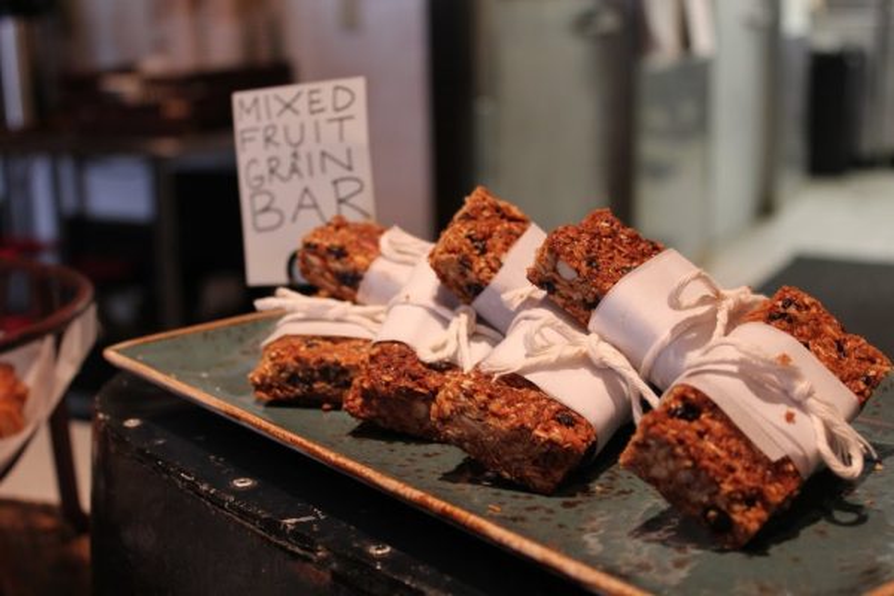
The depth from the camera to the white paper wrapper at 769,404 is 651 millimetres.
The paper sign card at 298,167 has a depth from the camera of 923 millimetres.
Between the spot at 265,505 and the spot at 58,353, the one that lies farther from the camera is the spot at 58,353.
